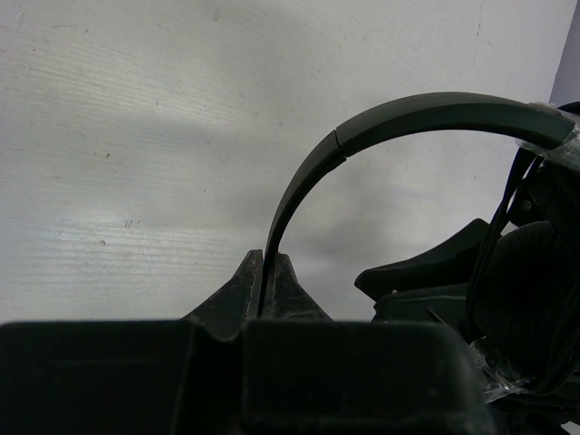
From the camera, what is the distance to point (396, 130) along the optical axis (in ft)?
0.322

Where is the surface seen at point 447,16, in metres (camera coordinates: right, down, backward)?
(0.179, -0.222, -0.383)

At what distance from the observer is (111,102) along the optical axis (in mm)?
213

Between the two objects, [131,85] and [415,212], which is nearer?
[131,85]

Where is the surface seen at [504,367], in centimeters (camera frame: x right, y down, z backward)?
(10.2, 6.8, -16.2)

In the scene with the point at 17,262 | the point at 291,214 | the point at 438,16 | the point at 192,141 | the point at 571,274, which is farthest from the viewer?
the point at 438,16

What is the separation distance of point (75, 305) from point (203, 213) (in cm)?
10.3

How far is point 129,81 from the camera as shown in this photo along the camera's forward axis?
21.7 centimetres

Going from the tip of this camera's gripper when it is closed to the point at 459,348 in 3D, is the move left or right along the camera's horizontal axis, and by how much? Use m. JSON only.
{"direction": "right", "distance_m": 0.021}

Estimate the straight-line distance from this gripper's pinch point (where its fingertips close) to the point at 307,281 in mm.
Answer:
204

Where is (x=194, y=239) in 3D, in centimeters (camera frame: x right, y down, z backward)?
(-6.7, 1.4, -26.7)

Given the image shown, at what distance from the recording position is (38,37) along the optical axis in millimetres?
187

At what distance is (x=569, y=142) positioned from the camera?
0.314ft

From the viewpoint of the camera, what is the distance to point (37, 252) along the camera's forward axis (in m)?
0.208

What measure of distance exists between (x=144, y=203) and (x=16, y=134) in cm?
7.9

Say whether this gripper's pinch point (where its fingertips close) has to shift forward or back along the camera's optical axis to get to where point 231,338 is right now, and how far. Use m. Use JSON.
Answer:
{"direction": "back", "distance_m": 0.086}

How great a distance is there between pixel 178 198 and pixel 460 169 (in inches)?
15.12

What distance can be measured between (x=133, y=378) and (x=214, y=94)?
9.60 inches

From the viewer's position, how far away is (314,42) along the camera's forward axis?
29.0 centimetres

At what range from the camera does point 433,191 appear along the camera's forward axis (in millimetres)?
445

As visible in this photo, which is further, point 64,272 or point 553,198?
point 64,272

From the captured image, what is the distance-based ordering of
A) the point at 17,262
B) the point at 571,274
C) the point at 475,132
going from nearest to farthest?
the point at 571,274
the point at 17,262
the point at 475,132

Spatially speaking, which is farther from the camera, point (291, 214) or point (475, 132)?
point (475, 132)

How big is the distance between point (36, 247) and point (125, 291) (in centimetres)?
6.1

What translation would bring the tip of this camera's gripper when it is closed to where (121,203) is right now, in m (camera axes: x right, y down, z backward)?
(-0.100, -0.028, -0.081)

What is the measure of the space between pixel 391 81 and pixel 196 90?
208 millimetres

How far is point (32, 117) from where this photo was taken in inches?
7.58
